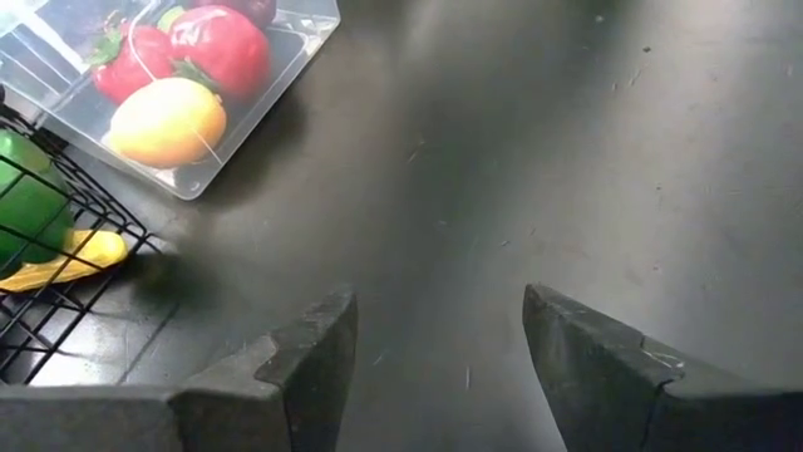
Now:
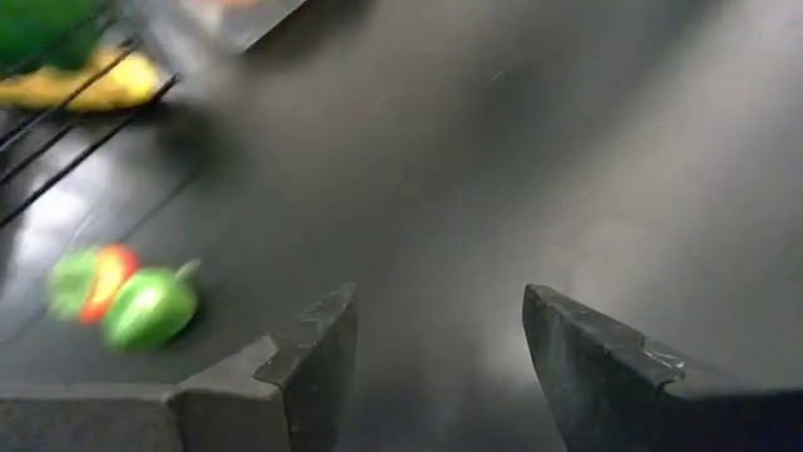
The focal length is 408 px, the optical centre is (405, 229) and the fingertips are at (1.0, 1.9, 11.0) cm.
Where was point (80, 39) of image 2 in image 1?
[55, 228]
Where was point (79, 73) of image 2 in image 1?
[57, 258]
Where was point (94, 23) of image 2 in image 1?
[66, 212]
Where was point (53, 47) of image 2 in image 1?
[32, 242]
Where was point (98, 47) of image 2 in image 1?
[72, 230]
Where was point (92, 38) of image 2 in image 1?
[65, 225]
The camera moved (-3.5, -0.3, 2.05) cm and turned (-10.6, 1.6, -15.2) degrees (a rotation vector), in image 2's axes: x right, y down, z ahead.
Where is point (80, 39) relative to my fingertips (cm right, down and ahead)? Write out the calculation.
Match in image 1: (55, 228)
Lens distortion: small
With the camera's turn undone = (55, 228) rotated by (10.6, -1.6, 15.2) degrees = (44, 51)
Shift in x = 44 - 80 = -36 px
Pixels from centre = 44 - 405 = -361 px
Depth = (focal length * move right - pixels from centre * move ahead) / shift = (408 * (-3.5) - (-361) * 2.05) / (-36) = (-1428 - (-740.05)) / (-36) = -687.95 / (-36) = 19.1 cm
Right of the camera ~ -15.4 cm
Down from the camera ~ -9.1 cm
From the fingertips = (right, down, depth) - fingertips = (-15.4, -9.1, 19.1) - (1.0, 1.9, 11.0) = (-16.4, -11.0, 8.1) cm
Would the fingertips close on that exact spot? no
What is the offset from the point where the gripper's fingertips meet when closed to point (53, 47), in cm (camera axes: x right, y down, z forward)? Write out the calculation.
Match in image 1: (32, 242)
Lens distortion: small
With the camera's turn undone = (32, 242) rotated by (10.6, -1.6, 15.2) degrees = (18, 59)
Shift in x = 18 - 53 = -35 px
Pixels from centre = 18 - 405 = -387 px
Depth = (focal length * move right - pixels from centre * move ahead) / shift = (408 * (-3.5) - (-387) * 2.05) / (-35) = (-1428 - (-793.35)) / (-35) = -634.65 / (-35) = 18.1 cm
Right of the camera ~ -15.8 cm
Down from the camera ~ -8.2 cm
From the fingertips = (right, down, depth) - fingertips = (-15.8, -8.2, 18.1) - (1.0, 1.9, 11.0) = (-16.8, -10.1, 7.1) cm
Would the fingertips close on that exact spot? no
